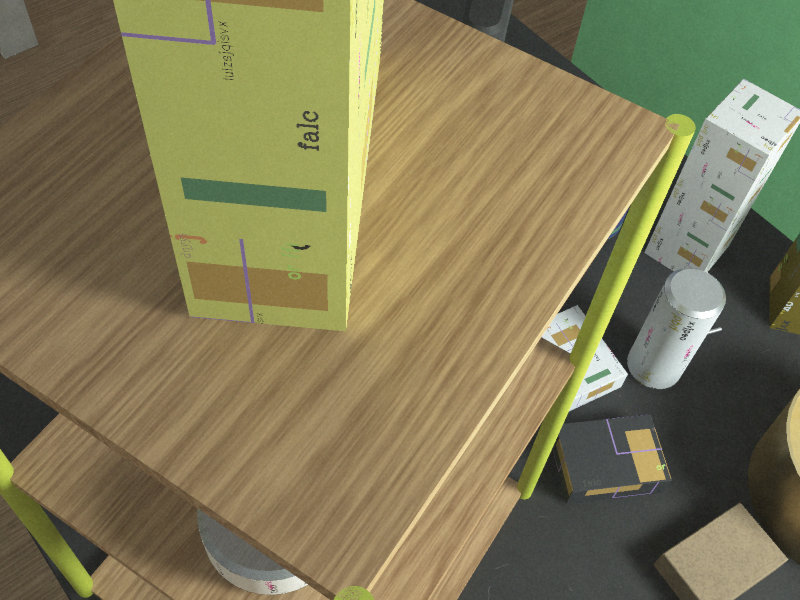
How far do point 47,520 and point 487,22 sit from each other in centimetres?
45.2

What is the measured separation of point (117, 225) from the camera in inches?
15.76

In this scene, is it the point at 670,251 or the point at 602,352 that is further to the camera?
the point at 670,251

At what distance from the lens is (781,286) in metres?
0.94

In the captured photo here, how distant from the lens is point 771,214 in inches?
56.29

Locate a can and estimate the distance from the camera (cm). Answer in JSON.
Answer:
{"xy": [675, 327], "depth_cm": 81.2}

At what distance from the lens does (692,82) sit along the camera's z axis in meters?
1.42

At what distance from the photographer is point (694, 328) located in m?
0.81

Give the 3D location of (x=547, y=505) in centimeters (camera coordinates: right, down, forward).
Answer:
(13.1, 18.2, 82.8)

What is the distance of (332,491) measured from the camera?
33.9 centimetres

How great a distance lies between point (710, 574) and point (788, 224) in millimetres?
799

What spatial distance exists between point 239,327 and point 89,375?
0.06 m

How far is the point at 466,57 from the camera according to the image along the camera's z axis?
18.56 inches

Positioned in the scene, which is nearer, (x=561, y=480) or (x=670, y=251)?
(x=561, y=480)

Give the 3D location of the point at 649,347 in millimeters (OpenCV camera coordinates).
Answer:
(229, 44, 856)

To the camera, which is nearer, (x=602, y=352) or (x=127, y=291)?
(x=127, y=291)

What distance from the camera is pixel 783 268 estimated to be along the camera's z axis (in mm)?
944

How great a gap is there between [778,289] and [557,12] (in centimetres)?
152.1
